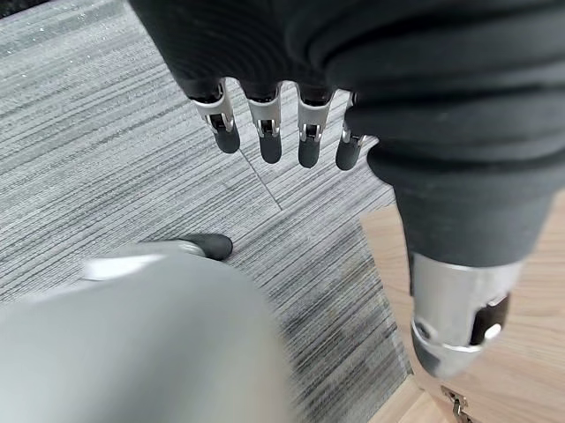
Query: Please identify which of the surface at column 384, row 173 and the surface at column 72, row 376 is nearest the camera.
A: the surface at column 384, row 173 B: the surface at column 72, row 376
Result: A: the surface at column 384, row 173
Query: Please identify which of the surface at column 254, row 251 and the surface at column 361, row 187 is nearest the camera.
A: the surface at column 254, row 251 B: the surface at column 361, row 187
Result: A: the surface at column 254, row 251
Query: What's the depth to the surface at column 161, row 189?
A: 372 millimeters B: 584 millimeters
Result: B: 584 millimeters
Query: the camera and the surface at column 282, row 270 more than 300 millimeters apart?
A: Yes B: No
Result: A: Yes
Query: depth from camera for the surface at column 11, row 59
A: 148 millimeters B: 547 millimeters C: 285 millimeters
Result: B: 547 millimeters
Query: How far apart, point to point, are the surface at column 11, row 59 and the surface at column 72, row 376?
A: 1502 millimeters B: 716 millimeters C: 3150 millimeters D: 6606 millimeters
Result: B: 716 millimeters
